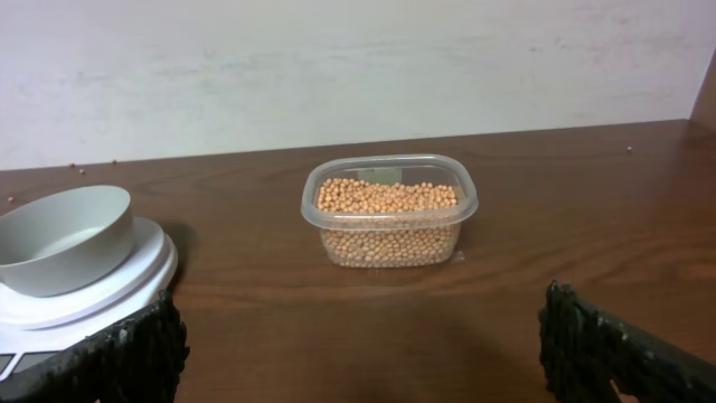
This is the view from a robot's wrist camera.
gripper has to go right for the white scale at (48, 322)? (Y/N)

N

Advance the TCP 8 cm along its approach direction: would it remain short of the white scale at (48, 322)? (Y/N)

Y

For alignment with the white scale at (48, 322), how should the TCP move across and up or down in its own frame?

left by 24.5 cm, then down by 13.8 cm

